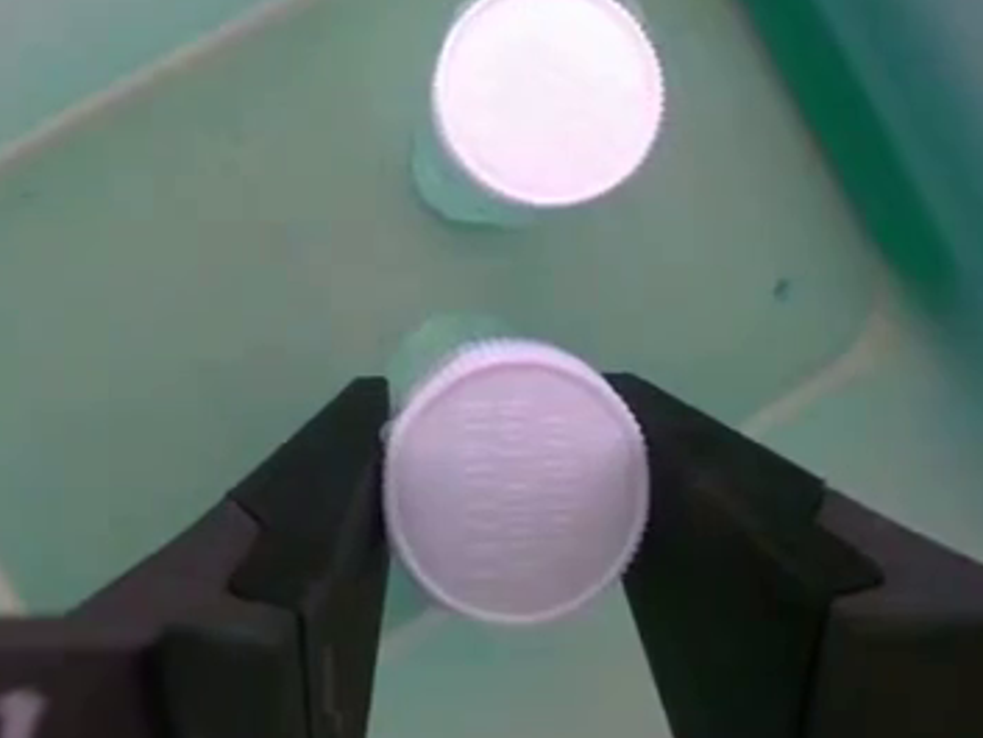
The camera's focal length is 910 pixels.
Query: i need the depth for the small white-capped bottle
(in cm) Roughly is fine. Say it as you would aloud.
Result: nine centimetres
